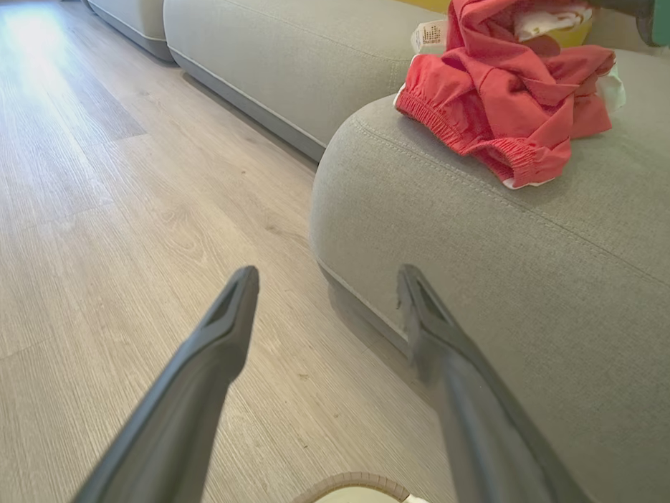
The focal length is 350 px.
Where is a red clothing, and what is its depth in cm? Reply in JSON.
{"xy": [511, 94], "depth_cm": 31.2}
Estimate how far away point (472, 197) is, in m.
0.335
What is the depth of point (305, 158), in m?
1.013
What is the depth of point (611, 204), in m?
0.297
